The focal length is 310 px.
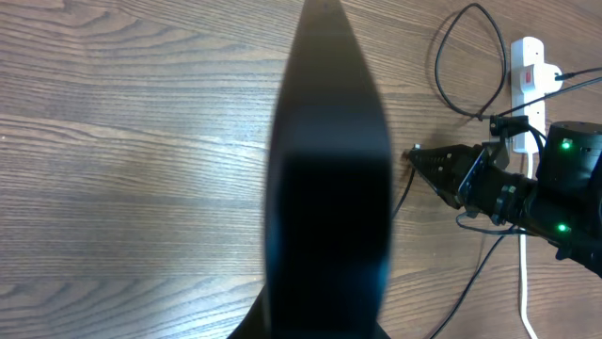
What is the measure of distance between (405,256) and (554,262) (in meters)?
0.38

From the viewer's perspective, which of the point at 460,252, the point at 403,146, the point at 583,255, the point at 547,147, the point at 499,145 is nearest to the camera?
the point at 583,255

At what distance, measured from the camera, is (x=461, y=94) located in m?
0.51

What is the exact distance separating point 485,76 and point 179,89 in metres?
0.51

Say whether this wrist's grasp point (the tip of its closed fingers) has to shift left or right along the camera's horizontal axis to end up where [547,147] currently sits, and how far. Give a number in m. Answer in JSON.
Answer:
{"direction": "right", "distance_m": 0.254}

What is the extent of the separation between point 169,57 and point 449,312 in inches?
21.74

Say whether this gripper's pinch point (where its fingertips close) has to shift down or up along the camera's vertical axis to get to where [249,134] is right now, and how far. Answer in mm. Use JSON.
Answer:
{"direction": "up", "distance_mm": 78}

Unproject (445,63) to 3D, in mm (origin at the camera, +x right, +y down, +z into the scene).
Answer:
(236, -175, 501)

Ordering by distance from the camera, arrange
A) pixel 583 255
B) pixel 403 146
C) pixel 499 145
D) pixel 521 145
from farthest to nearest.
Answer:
pixel 521 145 > pixel 403 146 > pixel 499 145 > pixel 583 255

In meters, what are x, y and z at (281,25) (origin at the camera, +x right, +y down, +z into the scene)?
(-0.026, -0.187, 0.396)

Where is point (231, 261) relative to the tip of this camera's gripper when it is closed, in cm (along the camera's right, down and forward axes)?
(-8.3, 7.6, 27.3)

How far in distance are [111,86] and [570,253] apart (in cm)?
49.6

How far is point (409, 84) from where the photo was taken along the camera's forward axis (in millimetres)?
472

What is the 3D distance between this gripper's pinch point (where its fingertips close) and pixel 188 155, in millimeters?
291

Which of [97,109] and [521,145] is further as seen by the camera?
[521,145]

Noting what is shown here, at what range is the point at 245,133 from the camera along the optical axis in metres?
0.38

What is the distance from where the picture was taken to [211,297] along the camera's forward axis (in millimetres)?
359

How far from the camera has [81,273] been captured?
31.1cm

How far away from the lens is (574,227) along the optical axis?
29.6cm

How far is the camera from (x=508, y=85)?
557mm

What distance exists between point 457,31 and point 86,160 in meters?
0.57

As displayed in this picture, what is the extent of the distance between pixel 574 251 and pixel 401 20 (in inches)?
14.66

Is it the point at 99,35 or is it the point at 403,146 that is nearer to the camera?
the point at 99,35

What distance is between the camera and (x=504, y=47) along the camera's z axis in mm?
550

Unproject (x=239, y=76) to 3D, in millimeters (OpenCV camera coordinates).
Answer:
(-76, -114, 374)

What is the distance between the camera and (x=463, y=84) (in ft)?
1.69
